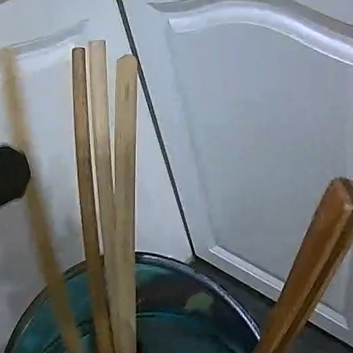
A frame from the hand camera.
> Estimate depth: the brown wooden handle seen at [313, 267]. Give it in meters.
0.093
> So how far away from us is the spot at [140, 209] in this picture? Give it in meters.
0.753
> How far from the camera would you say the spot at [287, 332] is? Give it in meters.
0.108
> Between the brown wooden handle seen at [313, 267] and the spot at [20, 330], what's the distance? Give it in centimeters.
12.5
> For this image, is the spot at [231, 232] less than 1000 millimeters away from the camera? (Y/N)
Y
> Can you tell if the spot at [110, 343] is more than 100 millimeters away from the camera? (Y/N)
Y
